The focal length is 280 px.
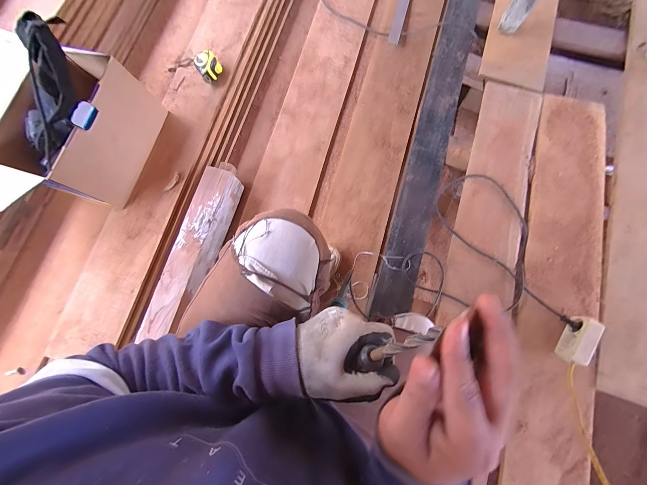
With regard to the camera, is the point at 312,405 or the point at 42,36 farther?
the point at 42,36

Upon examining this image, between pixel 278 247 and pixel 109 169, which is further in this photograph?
pixel 109 169

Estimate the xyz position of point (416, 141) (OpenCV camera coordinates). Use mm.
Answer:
(274, -298, 808)

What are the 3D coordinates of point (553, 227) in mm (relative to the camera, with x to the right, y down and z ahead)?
(621, -41, 744)

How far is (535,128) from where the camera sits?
0.81m

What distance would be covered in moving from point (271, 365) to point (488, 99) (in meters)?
0.98

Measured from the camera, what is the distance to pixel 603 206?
749 mm

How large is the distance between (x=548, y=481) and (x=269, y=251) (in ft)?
2.72

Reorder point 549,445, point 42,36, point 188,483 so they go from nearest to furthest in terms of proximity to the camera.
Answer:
point 188,483 < point 42,36 < point 549,445

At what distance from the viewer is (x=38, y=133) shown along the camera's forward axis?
2.151 feet

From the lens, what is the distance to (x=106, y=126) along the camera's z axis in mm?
709

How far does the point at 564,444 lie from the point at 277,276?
31.61 inches

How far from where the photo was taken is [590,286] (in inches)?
27.95

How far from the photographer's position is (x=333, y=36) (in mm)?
1014

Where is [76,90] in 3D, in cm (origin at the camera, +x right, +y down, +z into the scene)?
(-58.7, -36.1, 65.4)

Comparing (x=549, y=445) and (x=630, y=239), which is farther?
(x=630, y=239)

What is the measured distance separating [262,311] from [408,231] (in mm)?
539

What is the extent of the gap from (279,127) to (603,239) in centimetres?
98.0

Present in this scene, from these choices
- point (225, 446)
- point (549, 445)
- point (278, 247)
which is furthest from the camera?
point (549, 445)

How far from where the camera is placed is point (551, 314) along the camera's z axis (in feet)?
2.23

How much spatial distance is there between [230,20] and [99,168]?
0.67 metres

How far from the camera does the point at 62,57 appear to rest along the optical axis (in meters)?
0.59

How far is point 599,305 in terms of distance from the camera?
2.303ft
